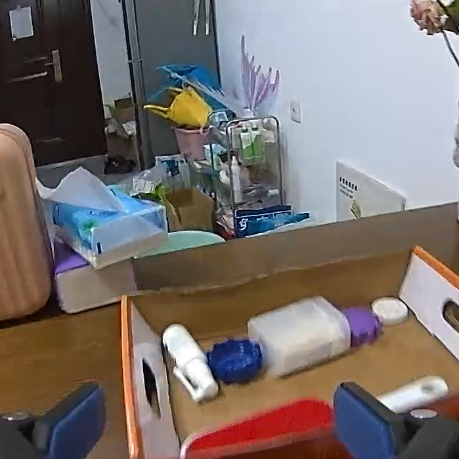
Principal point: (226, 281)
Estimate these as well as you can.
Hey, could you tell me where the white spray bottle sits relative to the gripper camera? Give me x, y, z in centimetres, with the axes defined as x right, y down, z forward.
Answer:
-3.2, 8.6, 46.2
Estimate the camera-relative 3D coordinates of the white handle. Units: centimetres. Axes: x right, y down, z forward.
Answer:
14.6, 9.2, 33.9
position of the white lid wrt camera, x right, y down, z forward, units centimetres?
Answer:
19.1, 4.5, 53.3
